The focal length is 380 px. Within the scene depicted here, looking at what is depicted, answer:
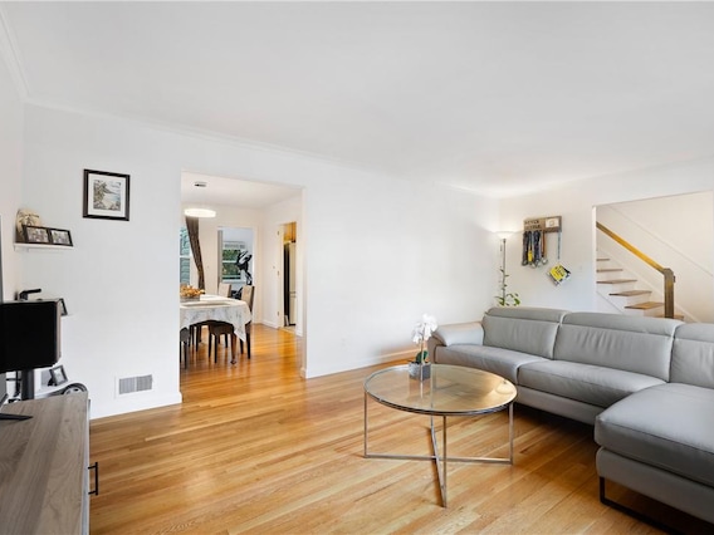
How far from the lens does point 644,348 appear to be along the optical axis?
262 centimetres

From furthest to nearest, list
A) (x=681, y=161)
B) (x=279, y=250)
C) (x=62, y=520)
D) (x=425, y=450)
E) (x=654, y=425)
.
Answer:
(x=279, y=250)
(x=681, y=161)
(x=425, y=450)
(x=654, y=425)
(x=62, y=520)

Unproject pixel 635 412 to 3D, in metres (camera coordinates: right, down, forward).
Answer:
(1.41, 0.73, 1.85)

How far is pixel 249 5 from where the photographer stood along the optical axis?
182 cm

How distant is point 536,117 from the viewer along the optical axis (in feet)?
9.95

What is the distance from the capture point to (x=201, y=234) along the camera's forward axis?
7.82 metres

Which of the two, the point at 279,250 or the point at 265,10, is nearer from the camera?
the point at 265,10

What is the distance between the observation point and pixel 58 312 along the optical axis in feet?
5.94

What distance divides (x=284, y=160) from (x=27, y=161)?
2.07 meters

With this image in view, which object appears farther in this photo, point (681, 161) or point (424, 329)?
point (681, 161)

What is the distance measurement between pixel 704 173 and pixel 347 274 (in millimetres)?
4118

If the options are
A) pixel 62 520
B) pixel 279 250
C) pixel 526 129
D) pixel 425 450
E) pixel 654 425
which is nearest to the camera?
pixel 62 520

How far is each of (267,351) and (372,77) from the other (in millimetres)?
4198

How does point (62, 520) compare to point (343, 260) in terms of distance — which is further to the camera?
point (343, 260)

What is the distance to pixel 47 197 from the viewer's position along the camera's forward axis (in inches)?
115

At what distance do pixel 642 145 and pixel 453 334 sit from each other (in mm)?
2654

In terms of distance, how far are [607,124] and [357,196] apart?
8.61 ft

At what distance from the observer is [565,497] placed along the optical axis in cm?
193

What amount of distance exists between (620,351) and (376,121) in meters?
2.62

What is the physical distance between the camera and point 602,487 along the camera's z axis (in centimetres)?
188

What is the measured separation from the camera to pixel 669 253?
571 centimetres

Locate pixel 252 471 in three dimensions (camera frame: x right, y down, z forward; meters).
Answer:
(-0.62, 1.21, 2.25)

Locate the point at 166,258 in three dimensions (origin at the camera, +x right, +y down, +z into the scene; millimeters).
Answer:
(-1661, -82, 3370)
